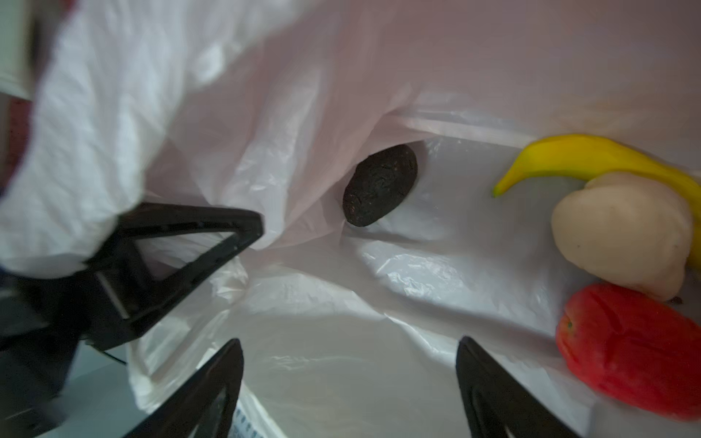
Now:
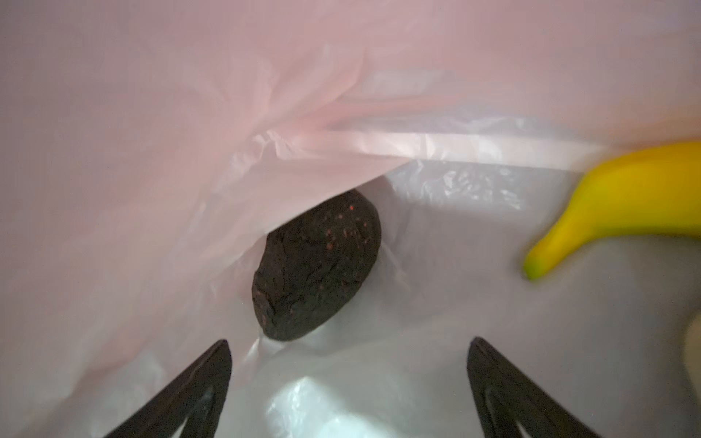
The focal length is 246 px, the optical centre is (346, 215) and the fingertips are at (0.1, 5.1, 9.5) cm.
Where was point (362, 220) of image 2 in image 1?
[411, 159]
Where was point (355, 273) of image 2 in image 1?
[404, 188]
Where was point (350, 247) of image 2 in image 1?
[405, 171]
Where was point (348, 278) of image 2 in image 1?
[401, 189]
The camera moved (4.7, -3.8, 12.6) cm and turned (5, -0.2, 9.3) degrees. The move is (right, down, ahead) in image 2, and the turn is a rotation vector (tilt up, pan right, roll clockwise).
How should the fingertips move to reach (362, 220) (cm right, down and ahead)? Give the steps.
Same point in image 1: (411, 159)
Lens distortion: small, but non-square pixels can throw off triangulation
Depth by eye ~ 14.0 cm
Right of the camera = (x - centre x) * depth / focal length = (362 - 346) * 14.0 / 246 = 0.9 cm
Down from the camera = (y - centre y) * depth / focal length = (220 - 215) * 14.0 / 246 = 0.3 cm
Offset = (right, down, depth) - fingertips = (0.9, 0.3, 14.0) - (0.1, 5.1, 9.5) = (0.8, -4.8, 4.5) cm
Between the fingers? no
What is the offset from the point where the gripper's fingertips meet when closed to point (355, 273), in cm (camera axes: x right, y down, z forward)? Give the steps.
Same point in image 1: (404, 188)
Lens distortion: small, but non-square pixels can throw off triangulation
Depth by eye ~ 14.2 cm
Right of the camera = (x - centre x) * depth / focal length = (355 - 346) * 14.2 / 246 = 0.5 cm
Down from the camera = (y - centre y) * depth / focal length = (273 - 215) * 14.2 / 246 = 3.3 cm
Offset = (right, down, depth) - fingertips = (0.5, 3.3, 14.2) - (0.1, 5.1, 9.5) = (0.4, -1.8, 4.7) cm
Between the fingers? no
